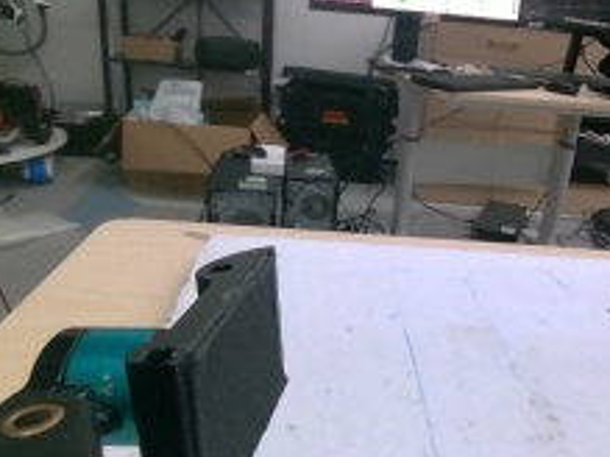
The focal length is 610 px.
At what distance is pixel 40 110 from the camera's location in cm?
300.4

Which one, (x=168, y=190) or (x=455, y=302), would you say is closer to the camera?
(x=455, y=302)

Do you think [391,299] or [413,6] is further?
[413,6]

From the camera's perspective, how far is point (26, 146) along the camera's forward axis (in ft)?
9.010

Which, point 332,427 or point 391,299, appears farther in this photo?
point 391,299

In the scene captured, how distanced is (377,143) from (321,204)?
121.2 centimetres

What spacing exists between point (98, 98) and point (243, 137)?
996mm

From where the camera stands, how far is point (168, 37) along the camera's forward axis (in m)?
3.271

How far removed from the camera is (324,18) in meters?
3.182

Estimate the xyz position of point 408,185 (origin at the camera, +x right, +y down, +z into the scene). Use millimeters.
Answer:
(342, -142, 1977)

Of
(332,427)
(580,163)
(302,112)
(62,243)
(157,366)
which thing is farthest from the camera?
(302,112)

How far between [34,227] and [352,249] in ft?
6.819

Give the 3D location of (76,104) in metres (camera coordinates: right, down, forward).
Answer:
(-1.099, -0.605, 3.252)

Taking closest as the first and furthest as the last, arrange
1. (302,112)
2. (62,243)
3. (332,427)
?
(332,427) → (62,243) → (302,112)

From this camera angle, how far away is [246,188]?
62.99 inches

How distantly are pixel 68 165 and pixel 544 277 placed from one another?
2.889 m

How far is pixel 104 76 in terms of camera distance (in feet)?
10.137

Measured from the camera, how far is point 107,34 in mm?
3019

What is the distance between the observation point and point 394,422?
26.7 cm

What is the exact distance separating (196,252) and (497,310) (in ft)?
0.757

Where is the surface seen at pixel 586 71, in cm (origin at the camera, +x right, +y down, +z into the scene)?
(104.2, -59.0, 213.4)

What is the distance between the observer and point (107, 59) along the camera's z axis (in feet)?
10.062

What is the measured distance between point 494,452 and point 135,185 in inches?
104.68
